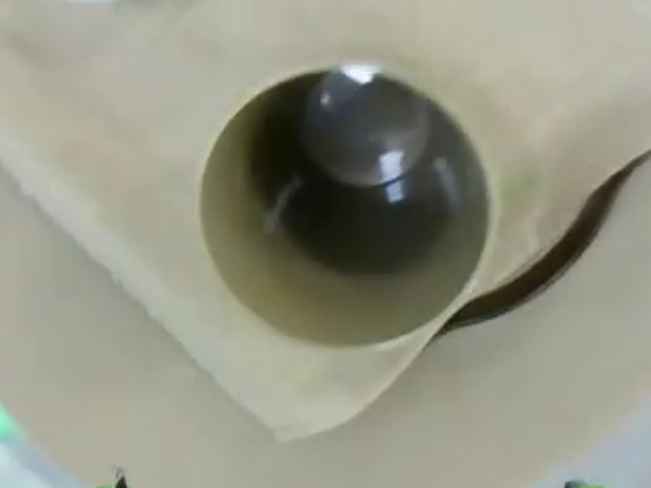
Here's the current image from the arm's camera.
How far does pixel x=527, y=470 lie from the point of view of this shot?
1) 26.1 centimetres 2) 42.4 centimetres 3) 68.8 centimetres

2) 42.4 centimetres

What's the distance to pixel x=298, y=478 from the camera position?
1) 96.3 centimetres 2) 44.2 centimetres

2) 44.2 centimetres

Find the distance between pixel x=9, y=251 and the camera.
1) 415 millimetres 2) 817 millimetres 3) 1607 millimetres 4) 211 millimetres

1) 415 millimetres

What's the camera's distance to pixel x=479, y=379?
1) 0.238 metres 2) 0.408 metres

2) 0.408 metres

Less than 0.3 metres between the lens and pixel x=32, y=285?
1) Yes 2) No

2) No

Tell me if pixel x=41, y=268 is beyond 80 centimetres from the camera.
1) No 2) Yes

1) No

